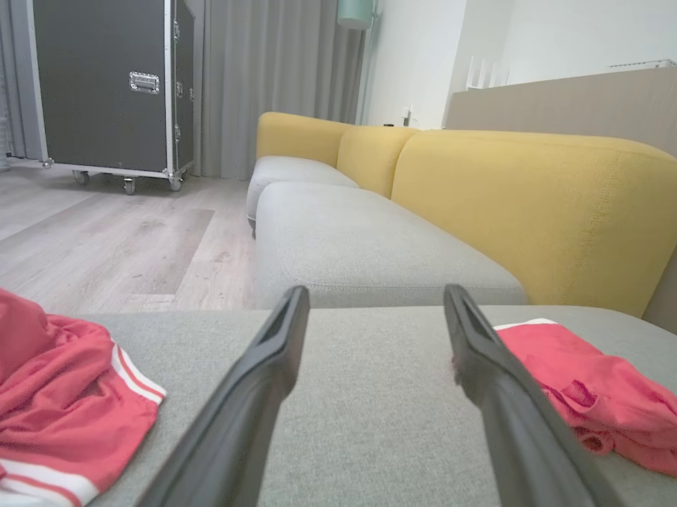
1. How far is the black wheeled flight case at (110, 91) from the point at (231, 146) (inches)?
The distance separating the black wheeled flight case at (110, 91) and the point at (231, 146) is roughly 51 inches.
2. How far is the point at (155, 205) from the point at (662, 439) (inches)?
The distance separating the point at (155, 205) and the point at (662, 439) is roughly 94 inches.
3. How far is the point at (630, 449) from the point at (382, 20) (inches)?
The distance separating the point at (630, 449) and the point at (382, 20) is roughly 134 inches.
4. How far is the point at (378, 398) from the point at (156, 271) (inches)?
The distance separating the point at (378, 398) and the point at (156, 271) is roughly 50 inches.
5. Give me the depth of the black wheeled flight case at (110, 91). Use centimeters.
The camera is separated from the black wheeled flight case at (110, 91) by 214 centimeters.
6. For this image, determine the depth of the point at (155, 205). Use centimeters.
The distance between the lens and the point at (155, 205) is 217 centimeters.
